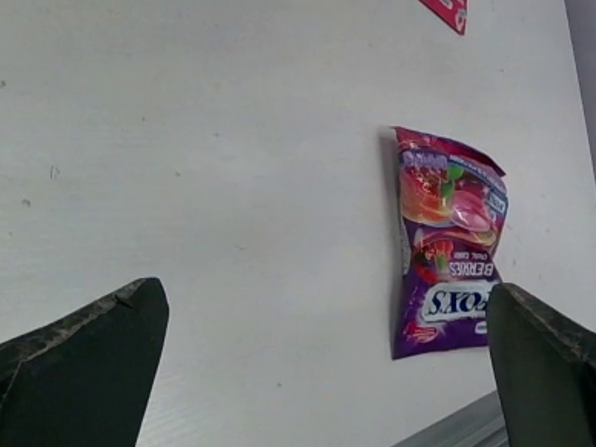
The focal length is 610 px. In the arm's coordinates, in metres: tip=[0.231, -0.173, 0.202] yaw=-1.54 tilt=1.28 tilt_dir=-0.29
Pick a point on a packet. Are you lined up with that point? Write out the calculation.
Packet: pixel (450, 189)
Going straight down, the gripper lands at: (38, 331)
Offset right in the image ≈ 0.272 m
Offset up in the image ≈ 0.123 m
Image right, in the arm's axes = (cos(yaw), sin(yaw)) = (cos(-1.54), sin(-1.54)) = (0.031, -1.000)
Image up, in the arm's axes = (-sin(yaw), cos(yaw)) = (1.000, 0.031)
Move = offset right · image right + offset up · image up = 0.272 · (0.031, -1.000) + 0.123 · (1.000, 0.031) = (0.131, -0.268) m
Target = tip + move = (0.231, -0.173) + (0.131, -0.268) = (0.362, -0.441) m
Length of the move = √(0.131² + (-0.268)²) = 0.298 m
Lined up (within 0.02 m)? 0.298 ≥ 0.02, so no
